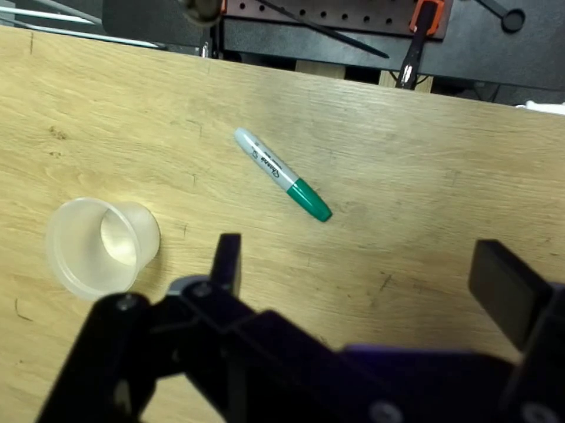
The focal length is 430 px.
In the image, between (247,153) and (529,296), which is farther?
(247,153)

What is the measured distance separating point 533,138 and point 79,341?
443 millimetres

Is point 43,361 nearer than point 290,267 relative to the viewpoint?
No

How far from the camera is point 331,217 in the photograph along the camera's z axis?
1.558 feet

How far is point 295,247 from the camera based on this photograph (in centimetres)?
49.0

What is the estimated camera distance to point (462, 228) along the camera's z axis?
0.448 meters

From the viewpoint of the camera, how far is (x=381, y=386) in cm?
7.5

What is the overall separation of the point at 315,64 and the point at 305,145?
0.129 m

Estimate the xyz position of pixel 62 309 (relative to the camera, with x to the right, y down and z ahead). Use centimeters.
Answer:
(-29.7, 13.3, 57.4)

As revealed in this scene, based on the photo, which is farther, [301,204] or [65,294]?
[65,294]

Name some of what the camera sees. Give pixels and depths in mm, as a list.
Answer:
- green-capped marker (282, 174): 467 mm
- wooden table (475, 175): 436 mm
- upright translucent bowl (85, 252): 512 mm

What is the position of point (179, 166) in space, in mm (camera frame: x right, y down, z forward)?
(-121, -53, 503)

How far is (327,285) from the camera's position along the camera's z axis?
48.9 centimetres

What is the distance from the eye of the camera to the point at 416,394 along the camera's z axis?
0.083 metres

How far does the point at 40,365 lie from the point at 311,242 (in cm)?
43.2

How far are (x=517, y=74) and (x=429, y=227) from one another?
20.1 centimetres

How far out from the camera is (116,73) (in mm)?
499

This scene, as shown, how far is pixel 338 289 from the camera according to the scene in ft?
1.596
